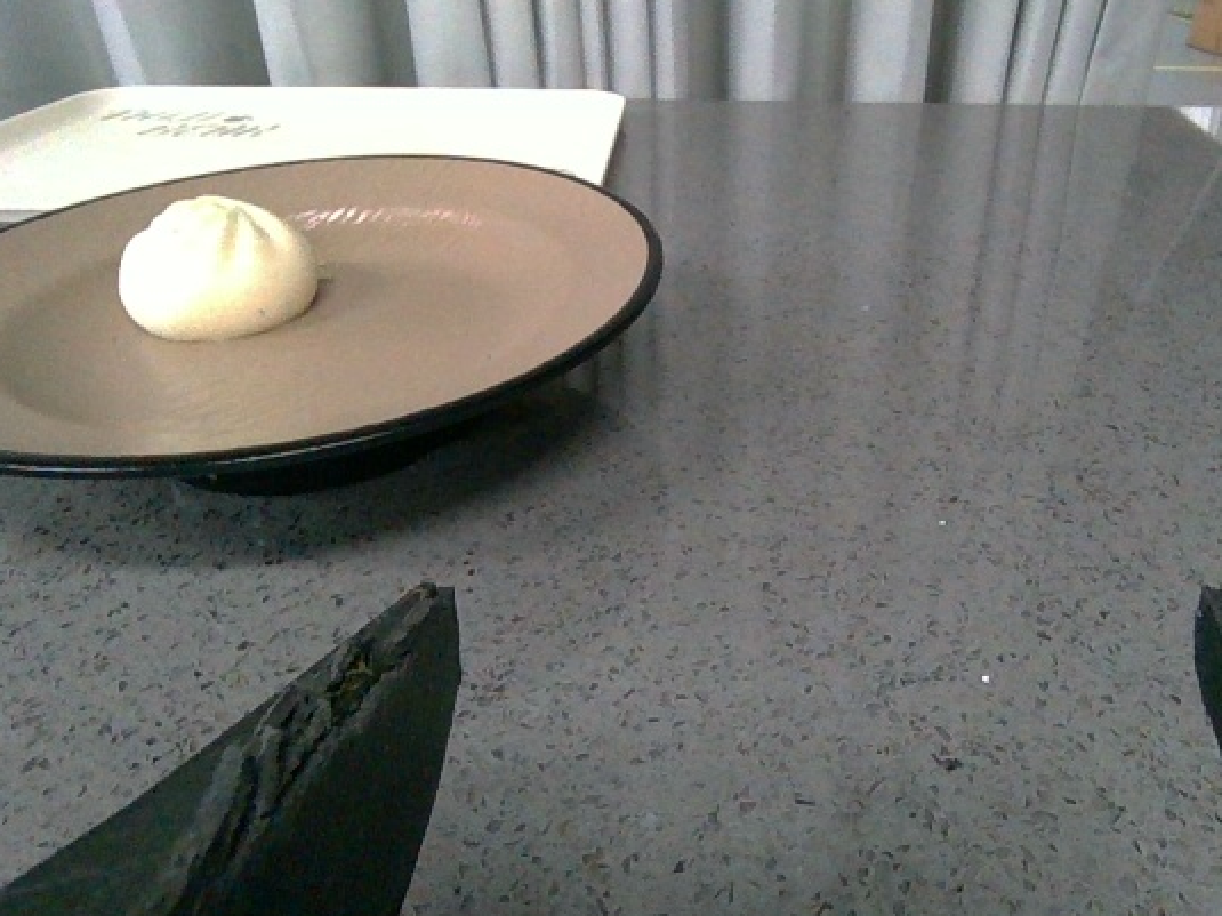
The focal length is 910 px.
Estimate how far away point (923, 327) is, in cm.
36.3
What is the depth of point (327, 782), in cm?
7.4
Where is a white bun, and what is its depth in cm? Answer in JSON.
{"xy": [218, 270], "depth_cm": 27.7}
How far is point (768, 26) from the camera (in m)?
0.689
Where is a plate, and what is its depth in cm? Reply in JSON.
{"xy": [478, 277], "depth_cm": 32.8}
